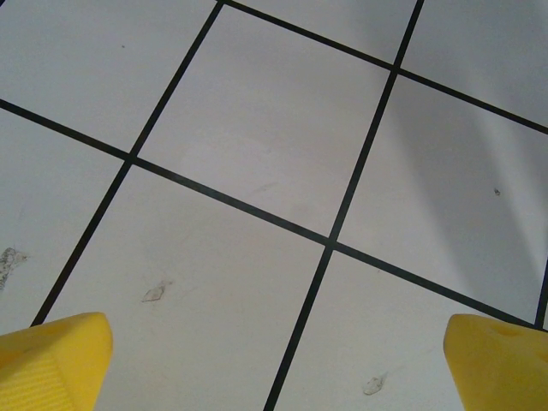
In terms of distance to the camera, between pixel x=276, y=103 and pixel x=210, y=312 the larger belongs to pixel x=276, y=103.
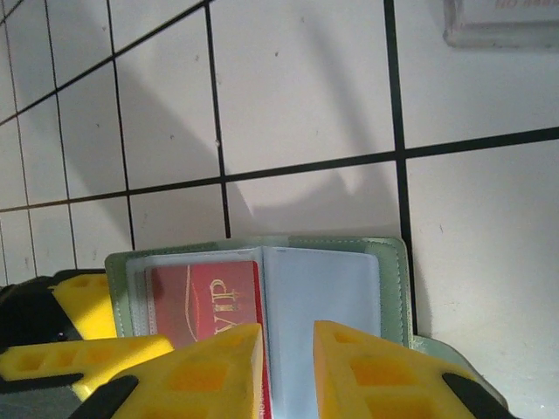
In terms of distance to the camera, between pixel x=243, y=116 and pixel x=339, y=326 the larger belongs to pixel x=243, y=116.
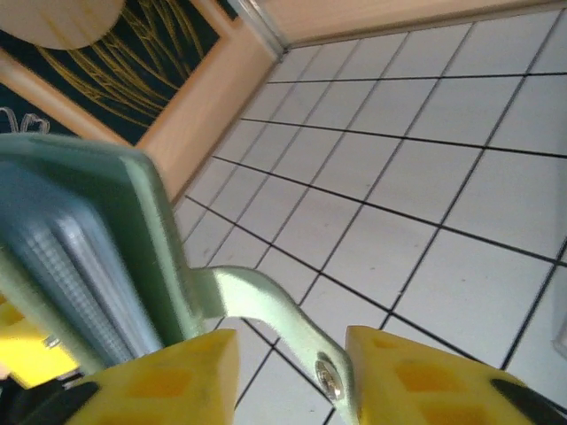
In terms of distance to the camera, between pixel x=218, y=313 and pixel x=511, y=226 the larger belongs to pixel x=511, y=226.
